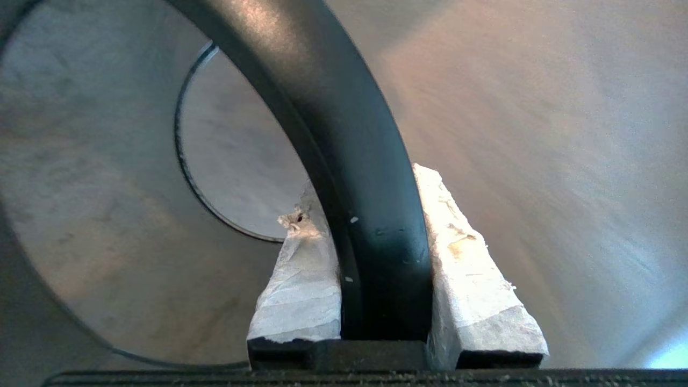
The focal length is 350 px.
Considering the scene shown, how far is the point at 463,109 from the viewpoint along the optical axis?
1.893 feet

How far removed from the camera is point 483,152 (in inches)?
23.42

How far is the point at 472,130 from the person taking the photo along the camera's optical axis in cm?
58.8

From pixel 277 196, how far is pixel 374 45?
272 mm

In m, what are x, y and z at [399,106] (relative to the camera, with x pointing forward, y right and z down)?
(0.547, 0.083, -0.141)

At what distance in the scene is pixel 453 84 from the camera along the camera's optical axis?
56.3cm

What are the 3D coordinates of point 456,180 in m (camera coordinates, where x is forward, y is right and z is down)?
(0.595, 0.188, -0.025)

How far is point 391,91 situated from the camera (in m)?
0.540

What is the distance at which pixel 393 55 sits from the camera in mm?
530

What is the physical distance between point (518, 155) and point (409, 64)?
0.243m

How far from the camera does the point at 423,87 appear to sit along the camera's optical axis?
0.553m

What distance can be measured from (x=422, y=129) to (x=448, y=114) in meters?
0.051

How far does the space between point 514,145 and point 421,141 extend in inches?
6.60

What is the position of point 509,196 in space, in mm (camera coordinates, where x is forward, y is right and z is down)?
(621, 291, 1)

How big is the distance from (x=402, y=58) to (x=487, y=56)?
0.149 m

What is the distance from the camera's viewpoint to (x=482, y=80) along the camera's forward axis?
0.574 meters

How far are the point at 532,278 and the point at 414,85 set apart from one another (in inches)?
17.18

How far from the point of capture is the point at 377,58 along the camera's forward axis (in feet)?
1.709
